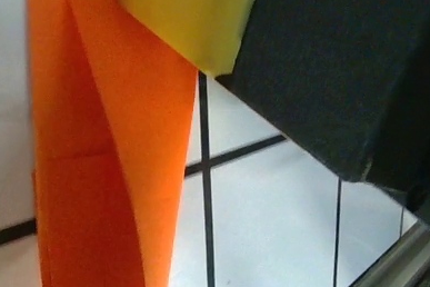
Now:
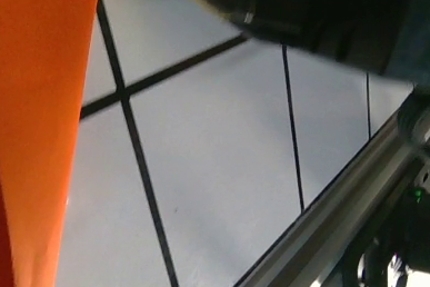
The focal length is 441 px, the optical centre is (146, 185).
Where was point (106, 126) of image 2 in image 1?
[186, 193]
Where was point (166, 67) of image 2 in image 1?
[243, 146]
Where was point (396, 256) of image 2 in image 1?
out of view
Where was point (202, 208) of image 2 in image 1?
[250, 284]
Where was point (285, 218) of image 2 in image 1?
out of view
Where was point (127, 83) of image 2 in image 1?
[210, 157]
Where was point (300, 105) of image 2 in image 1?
[346, 197]
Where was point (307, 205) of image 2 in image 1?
out of view
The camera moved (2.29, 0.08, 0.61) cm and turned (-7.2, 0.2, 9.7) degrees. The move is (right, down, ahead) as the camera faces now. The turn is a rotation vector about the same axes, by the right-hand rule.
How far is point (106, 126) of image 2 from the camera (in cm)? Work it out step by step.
Same point in image 1: (186, 193)
Lens distortion: small
Corrected for the turn = (186, 193) rotated by (7.2, -0.2, -9.7) degrees = (181, 131)
Shift in x = 181 − 106 = 75 px
Pixels from centre = 181 − 146 = 35 px
Depth = (focal length × move right − pixels from centre × move ahead) ÷ shift = (441 × 2.29 − 35 × 0.61) ÷ 75 = (1009.89 − 21.35) ÷ 75 = 988.54 ÷ 75 = 13.2 cm
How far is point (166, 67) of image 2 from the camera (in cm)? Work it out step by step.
Same point in image 1: (243, 146)
Lens distortion: small
Corrected for the turn = (243, 146) rotated by (7.2, -0.2, -9.7) degrees = (231, 73)
Shift in x = 231 − 166 = 65 px
Pixels from centre = 231 − 146 = 85 px
Depth = (focal length × move right − pixels from centre × move ahead) ÷ shift = (441 × 2.29 − 85 × 0.61) ÷ 65 = (1009.89 − 51.85) ÷ 65 = 958.04 ÷ 65 = 14.7 cm
